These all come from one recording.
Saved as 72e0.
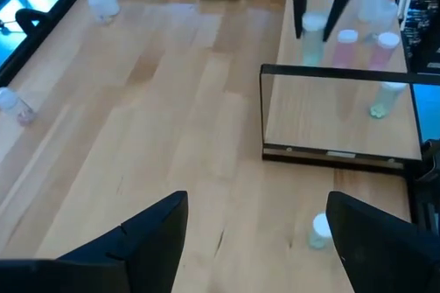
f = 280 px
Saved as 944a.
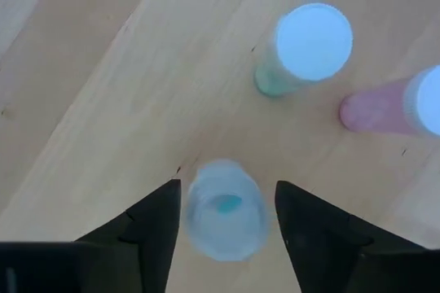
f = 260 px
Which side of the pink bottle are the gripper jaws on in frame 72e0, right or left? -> Left
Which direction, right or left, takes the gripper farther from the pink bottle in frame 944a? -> Left
